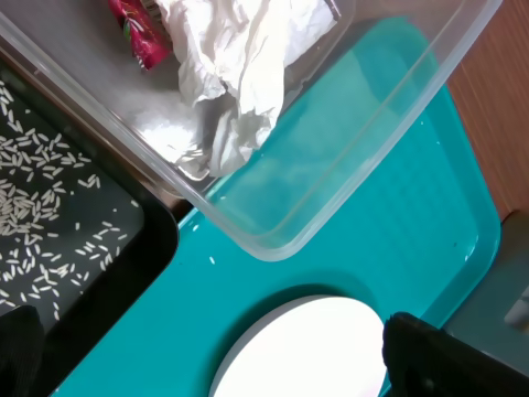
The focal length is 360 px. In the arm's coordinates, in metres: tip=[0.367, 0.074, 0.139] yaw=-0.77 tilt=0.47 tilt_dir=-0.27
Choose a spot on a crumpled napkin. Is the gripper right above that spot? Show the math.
Crumpled napkin: pixel (236, 66)
Spot straight below the gripper: (117, 200)
Offset right in the picture ≈ 0.054 m
Offset up in the picture ≈ 0.078 m
Picture right, in the arm's axes = (cos(yaw), sin(yaw)) = (cos(-0.77), sin(-0.77)) = (0.718, -0.696)
Picture up, in the arm's axes = (-sin(yaw), cos(yaw)) = (0.696, 0.718)
Move = offset right × picture right + offset up × picture up = 0.054 × (0.718, -0.696) + 0.078 × (0.696, 0.718) = (0.093, 0.018) m
New position = tip + move = (0.367, 0.074) + (0.093, 0.018) = (0.460, 0.092) m
Distance to move = √(0.093² + 0.018²) = 0.095 m
Lined up (within 0.02 m)? 0.095 ≥ 0.02, so no
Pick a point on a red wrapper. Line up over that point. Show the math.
Red wrapper: pixel (137, 27)
Spot straight below the gripper: (117, 200)
Offset right in the picture ≈ 0.005 m
Offset up in the picture ≈ 0.093 m
Picture right, in the arm's axes = (cos(yaw), sin(yaw)) = (cos(-0.77), sin(-0.77)) = (0.718, -0.696)
Picture up, in the arm's axes = (-sin(yaw), cos(yaw)) = (0.696, 0.718)
Move = offset right × picture right + offset up × picture up = 0.005 × (0.718, -0.696) + 0.093 × (0.696, 0.718) = (0.068, 0.063) m
New position = tip + move = (0.367, 0.074) + (0.068, 0.063) = (0.435, 0.137) m
Distance to move = √(0.068² + 0.063²) = 0.093 m
Lined up to begin with (within 0.02 m)? 0.093 ≥ 0.02, so no
